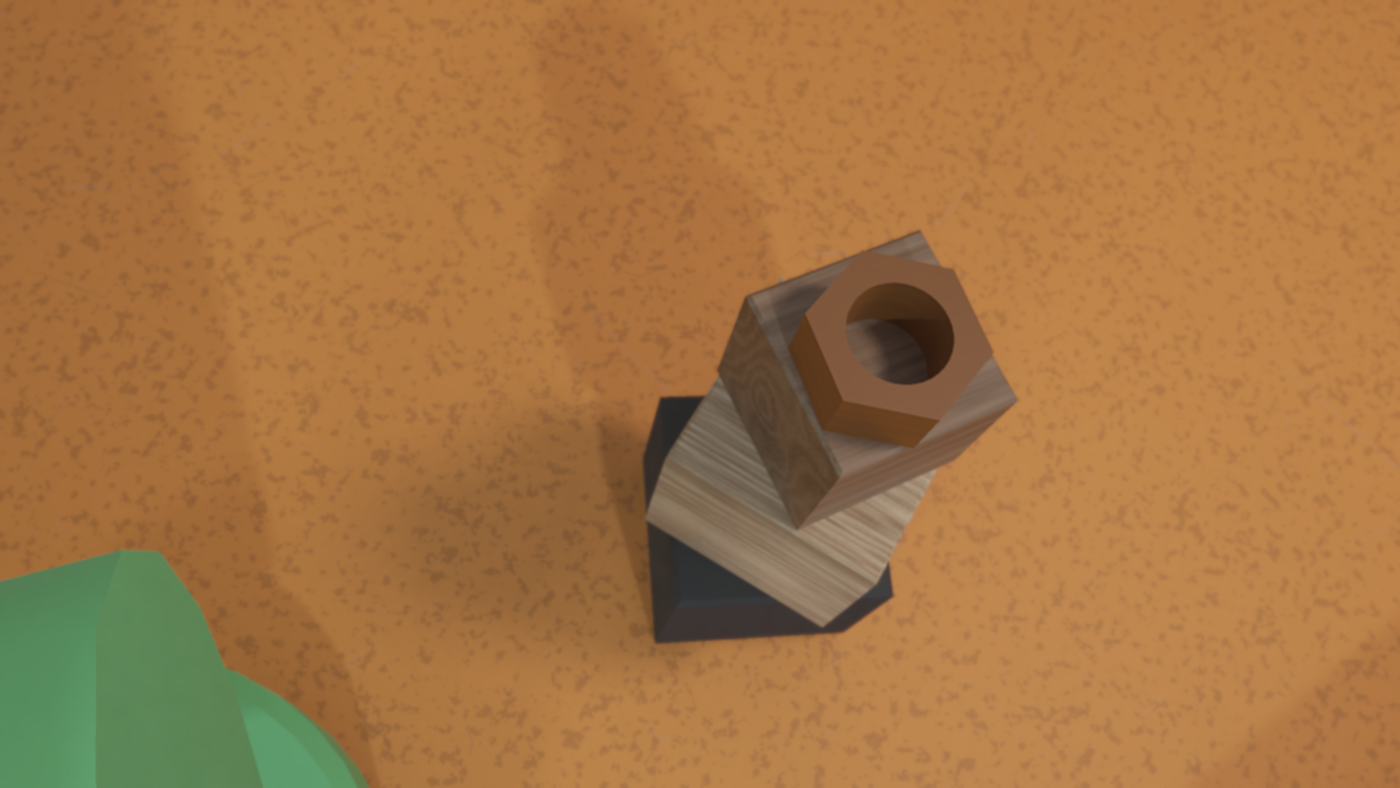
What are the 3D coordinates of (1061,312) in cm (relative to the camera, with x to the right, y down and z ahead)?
(10.6, -2.4, 35.1)

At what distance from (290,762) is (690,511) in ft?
0.322

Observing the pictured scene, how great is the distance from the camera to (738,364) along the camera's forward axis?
0.214 metres

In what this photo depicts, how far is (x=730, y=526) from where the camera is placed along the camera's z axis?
0.235 metres

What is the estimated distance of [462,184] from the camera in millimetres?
340

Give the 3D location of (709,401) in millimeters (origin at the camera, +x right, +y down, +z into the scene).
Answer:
(2, 1, 226)

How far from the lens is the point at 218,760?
0.566ft

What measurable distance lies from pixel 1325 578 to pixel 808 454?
209 millimetres

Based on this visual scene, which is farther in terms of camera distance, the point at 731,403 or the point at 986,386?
the point at 731,403

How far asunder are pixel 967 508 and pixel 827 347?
159mm

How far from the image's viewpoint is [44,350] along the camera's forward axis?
0.307 m

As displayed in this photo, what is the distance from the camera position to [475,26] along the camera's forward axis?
360 mm

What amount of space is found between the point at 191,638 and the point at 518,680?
0.127 m

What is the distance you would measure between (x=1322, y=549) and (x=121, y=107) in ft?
1.170

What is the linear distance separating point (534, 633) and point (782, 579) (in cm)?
8.1

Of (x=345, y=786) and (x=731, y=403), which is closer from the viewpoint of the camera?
(x=731, y=403)

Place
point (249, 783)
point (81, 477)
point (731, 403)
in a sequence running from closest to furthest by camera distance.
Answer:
point (249, 783) < point (731, 403) < point (81, 477)

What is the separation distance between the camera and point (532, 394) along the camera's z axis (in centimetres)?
32.1

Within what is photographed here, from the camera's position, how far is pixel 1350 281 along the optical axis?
1.210 feet

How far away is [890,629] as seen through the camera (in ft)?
1.018

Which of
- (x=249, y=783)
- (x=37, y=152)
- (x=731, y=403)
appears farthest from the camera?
(x=37, y=152)

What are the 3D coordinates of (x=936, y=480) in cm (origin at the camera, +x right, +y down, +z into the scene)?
(6.4, 2.4, 32.7)
